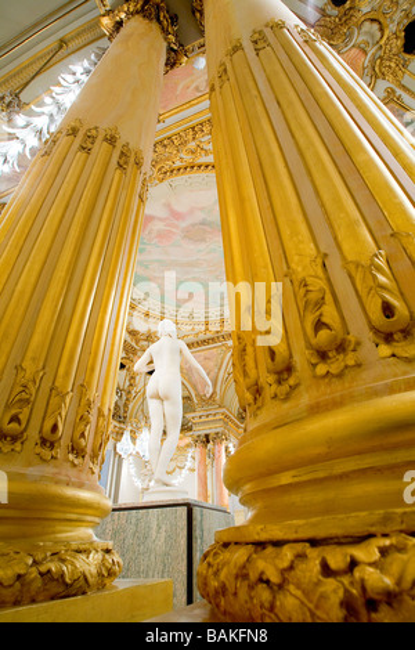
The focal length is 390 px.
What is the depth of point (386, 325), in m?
1.35
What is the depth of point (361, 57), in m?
4.37
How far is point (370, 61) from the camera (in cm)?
442.3
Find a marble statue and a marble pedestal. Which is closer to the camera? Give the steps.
Marble statue: at (166, 396), depth ≈ 389.9 cm
Marble pedestal: at (165, 541), depth ≈ 291.1 cm
Comparison: 291.1 < 389.9
Closer: marble pedestal
